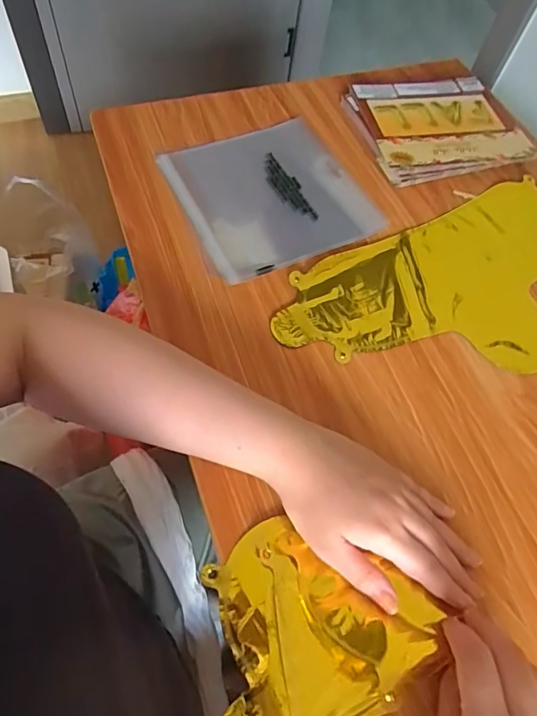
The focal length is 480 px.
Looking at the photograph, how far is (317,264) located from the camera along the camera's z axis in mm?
481

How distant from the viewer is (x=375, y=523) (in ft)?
1.132

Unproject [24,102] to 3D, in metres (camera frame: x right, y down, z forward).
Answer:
(-0.824, -0.860, 1.527)

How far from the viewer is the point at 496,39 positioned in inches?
30.76

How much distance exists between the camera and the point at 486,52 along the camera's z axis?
805 millimetres

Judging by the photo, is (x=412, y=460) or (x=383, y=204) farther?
(x=383, y=204)

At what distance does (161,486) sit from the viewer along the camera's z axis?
58.2 cm

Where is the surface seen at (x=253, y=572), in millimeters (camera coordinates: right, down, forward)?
(-12, 155, 365)

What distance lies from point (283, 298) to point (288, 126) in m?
0.253

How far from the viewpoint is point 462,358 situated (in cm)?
46.5

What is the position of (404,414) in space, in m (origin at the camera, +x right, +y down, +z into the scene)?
(0.120, 0.048, 0.434)

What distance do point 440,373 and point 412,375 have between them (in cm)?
2.7

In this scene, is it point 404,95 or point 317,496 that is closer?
point 317,496

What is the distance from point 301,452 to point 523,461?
205 mm

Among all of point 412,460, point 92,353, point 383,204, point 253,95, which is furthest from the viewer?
point 253,95

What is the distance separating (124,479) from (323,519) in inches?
13.13

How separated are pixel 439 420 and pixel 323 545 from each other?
0.162 m

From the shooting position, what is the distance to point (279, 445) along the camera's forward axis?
0.355m

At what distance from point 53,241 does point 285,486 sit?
47.47 inches

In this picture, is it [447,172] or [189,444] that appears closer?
[189,444]

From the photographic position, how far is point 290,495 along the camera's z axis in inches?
13.87

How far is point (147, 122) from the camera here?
573 mm

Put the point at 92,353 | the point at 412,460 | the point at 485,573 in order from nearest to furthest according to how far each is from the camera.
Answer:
the point at 92,353 < the point at 485,573 < the point at 412,460
